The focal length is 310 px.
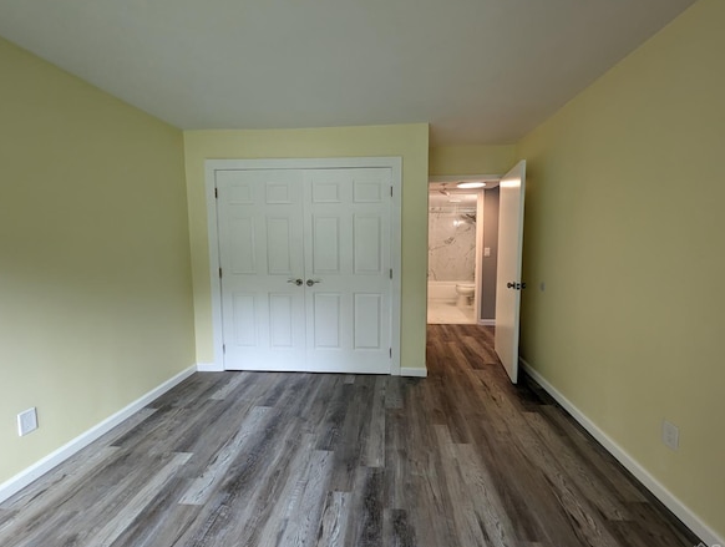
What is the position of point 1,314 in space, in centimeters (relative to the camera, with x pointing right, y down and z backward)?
(-183, 21, -161)

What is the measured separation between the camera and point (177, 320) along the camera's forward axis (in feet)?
9.50

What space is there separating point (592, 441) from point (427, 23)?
2636mm

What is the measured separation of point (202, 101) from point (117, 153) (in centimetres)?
71

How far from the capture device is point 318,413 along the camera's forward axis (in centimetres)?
240

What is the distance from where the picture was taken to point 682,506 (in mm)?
1427

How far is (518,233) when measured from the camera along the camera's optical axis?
2657 millimetres

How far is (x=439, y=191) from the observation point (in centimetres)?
535

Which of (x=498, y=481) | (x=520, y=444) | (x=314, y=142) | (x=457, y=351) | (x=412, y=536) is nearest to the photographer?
(x=412, y=536)

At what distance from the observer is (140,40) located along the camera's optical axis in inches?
62.7

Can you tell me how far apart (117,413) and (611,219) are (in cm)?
358

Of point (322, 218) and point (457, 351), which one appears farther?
point (457, 351)

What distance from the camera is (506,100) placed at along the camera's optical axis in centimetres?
225

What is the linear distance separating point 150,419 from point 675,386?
324 cm

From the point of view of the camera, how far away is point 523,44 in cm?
159

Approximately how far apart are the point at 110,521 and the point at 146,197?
2.12 meters

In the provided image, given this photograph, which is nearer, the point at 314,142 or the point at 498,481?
the point at 498,481

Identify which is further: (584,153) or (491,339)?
(491,339)

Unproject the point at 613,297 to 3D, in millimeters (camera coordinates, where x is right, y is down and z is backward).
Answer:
(1534, 143, -1878)

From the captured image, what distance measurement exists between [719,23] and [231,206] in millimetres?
3262

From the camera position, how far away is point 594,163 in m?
2.03

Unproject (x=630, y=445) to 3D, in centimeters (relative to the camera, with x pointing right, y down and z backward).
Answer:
(151, 97, -175)

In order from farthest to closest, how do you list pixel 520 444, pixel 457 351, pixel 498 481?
1. pixel 457 351
2. pixel 520 444
3. pixel 498 481
